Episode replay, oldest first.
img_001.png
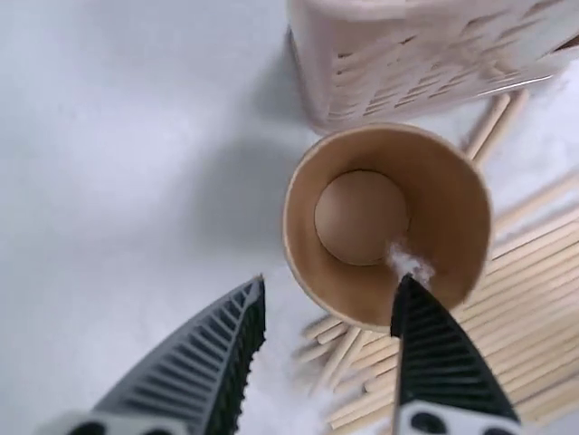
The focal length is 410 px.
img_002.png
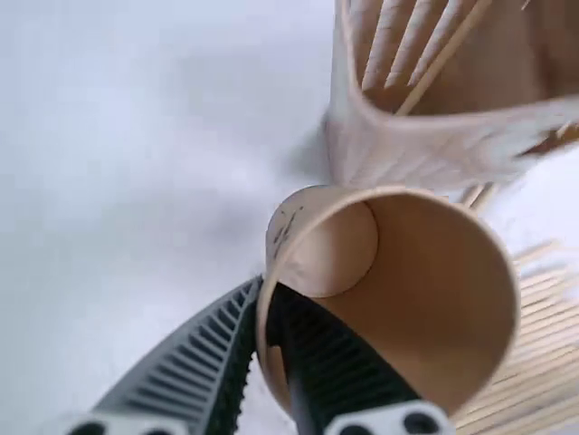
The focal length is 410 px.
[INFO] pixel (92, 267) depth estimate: 12.1 in
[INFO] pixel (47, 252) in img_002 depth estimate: 12.2 in
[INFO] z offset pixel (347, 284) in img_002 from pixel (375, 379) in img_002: 4.8 in
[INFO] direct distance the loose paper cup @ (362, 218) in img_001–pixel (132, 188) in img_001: 5.3 in
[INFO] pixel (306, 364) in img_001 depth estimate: 9.4 in
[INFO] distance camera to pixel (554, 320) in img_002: 11.3 in
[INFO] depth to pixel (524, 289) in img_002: 11.4 in
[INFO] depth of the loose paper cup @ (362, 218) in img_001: 8.7 in
